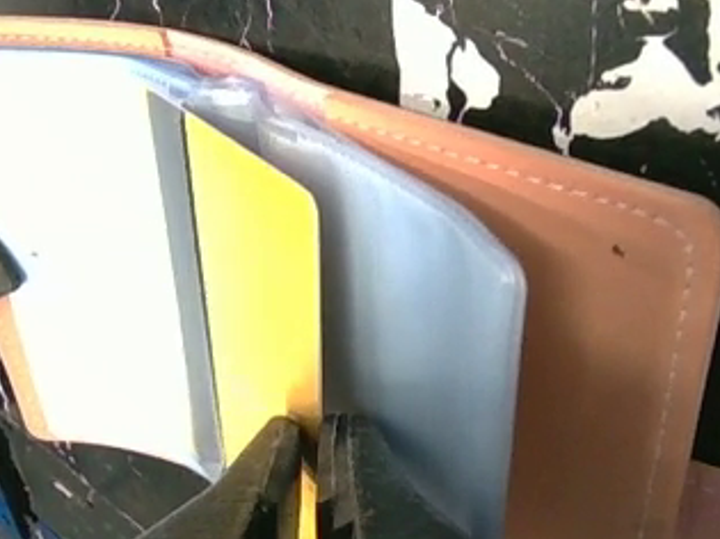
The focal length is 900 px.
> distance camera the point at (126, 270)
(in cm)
Roughly 18 cm.
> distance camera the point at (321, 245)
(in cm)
Roughly 14 cm.
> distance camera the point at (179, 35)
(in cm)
Roughly 15 cm.
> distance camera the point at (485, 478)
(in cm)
Roughly 13 cm.
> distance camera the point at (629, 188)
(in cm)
Roughly 11 cm.
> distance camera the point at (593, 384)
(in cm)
Roughly 12 cm.
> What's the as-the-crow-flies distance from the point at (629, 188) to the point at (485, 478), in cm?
Roughly 5 cm.
